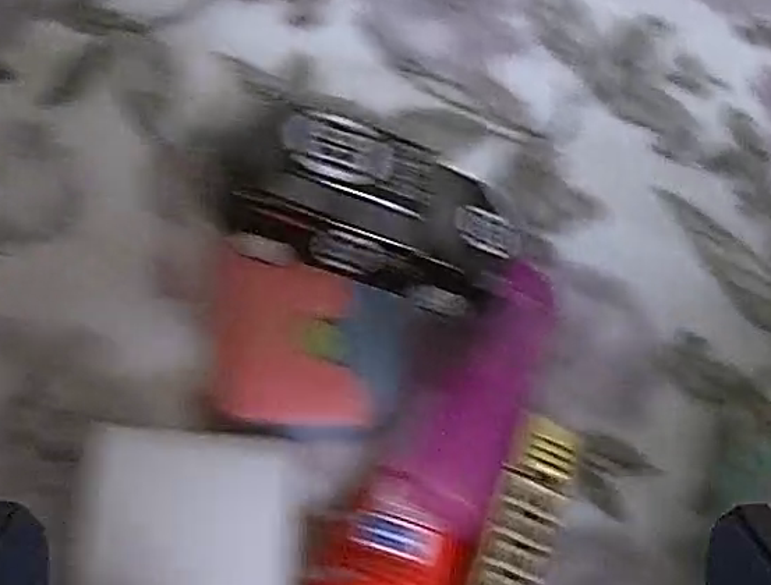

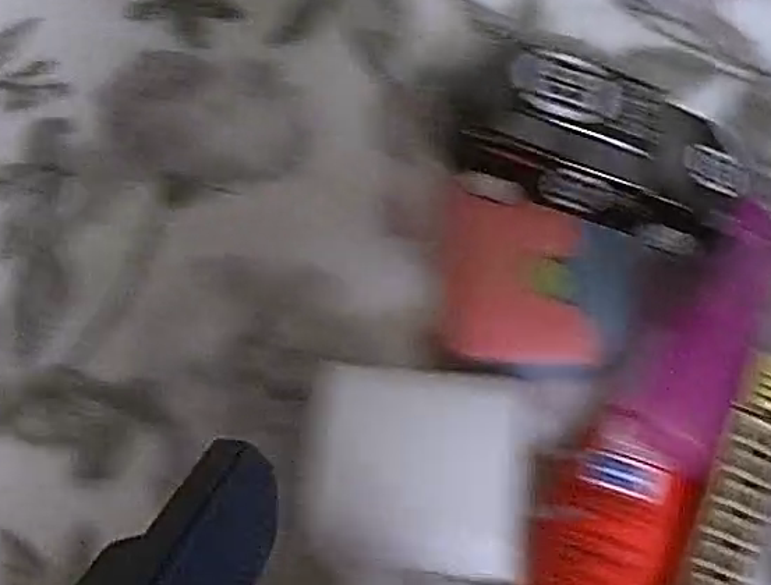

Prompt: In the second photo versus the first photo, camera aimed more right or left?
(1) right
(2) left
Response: (2) left

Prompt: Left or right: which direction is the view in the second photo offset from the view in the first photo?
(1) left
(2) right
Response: (1) left

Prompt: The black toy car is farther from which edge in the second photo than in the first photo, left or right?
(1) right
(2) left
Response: (2) left

